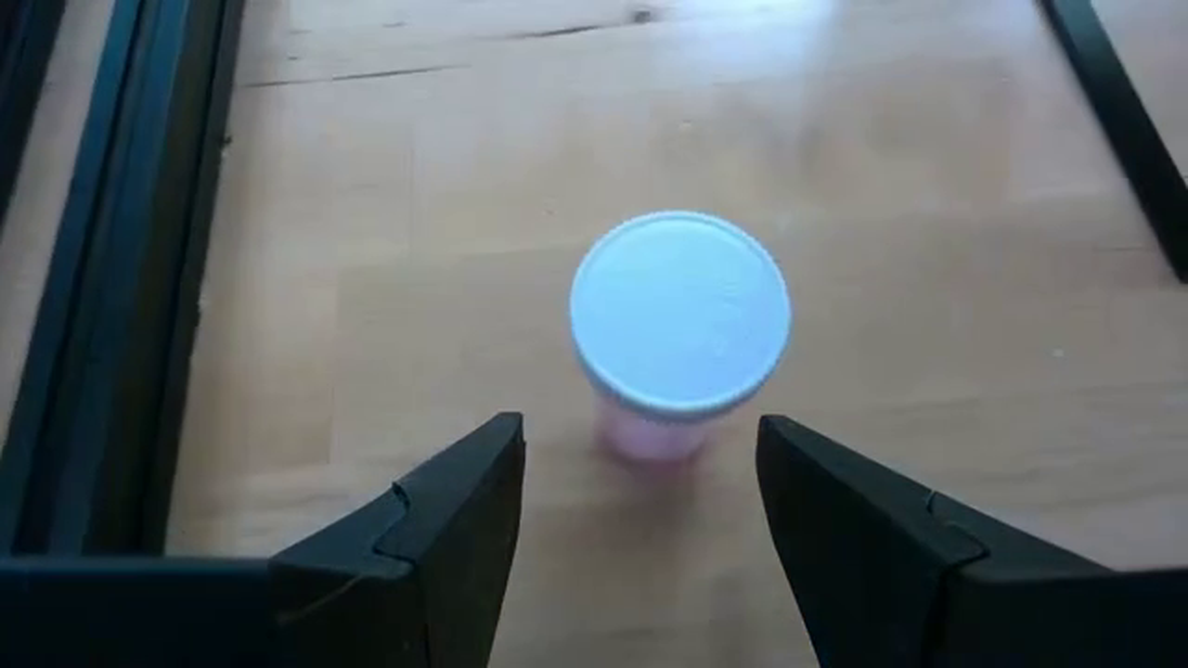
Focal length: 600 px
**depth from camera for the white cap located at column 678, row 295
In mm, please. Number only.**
72

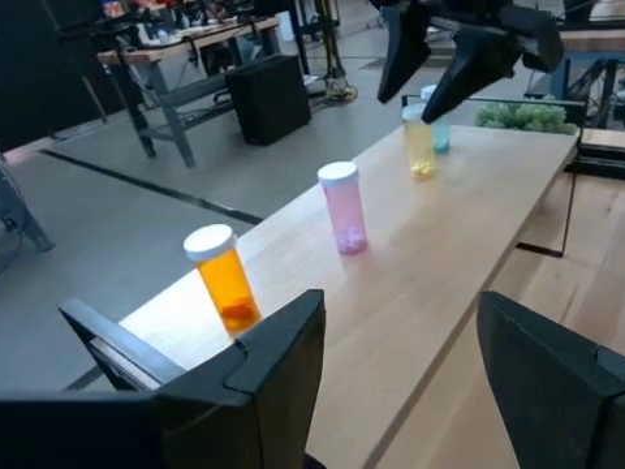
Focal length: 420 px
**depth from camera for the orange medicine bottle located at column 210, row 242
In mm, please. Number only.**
221

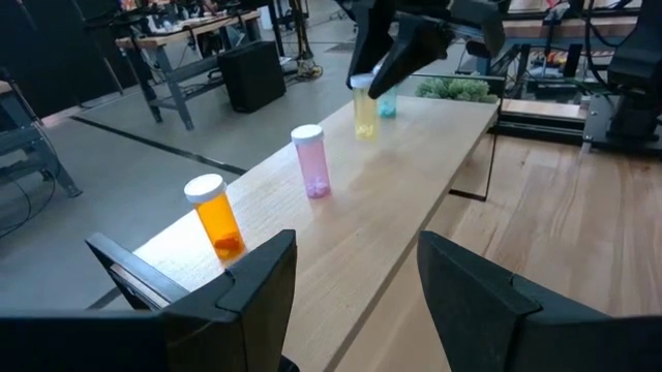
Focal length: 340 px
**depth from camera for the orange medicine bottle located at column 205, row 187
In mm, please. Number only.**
223

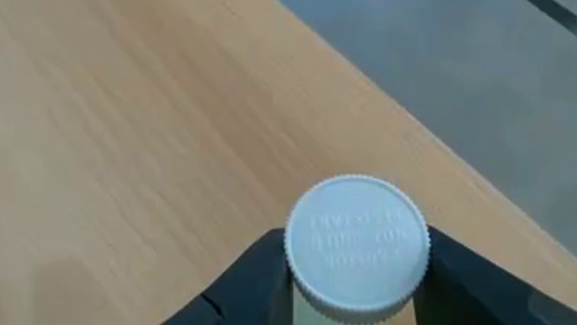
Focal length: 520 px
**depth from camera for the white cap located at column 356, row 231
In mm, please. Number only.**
91

